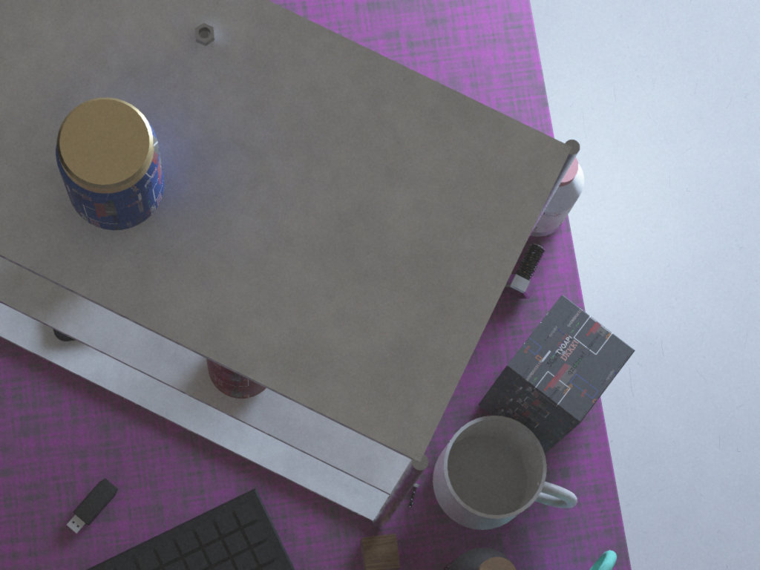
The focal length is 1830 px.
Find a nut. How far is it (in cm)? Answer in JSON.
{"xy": [203, 28], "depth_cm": 127.2}
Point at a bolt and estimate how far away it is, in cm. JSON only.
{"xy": [525, 273], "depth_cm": 167.5}
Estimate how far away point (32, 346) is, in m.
1.640
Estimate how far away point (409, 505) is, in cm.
163.4
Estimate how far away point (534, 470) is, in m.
1.600
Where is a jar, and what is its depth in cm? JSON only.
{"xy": [110, 163], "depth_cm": 114.6}
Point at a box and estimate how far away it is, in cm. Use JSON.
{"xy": [557, 373], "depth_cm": 147.5}
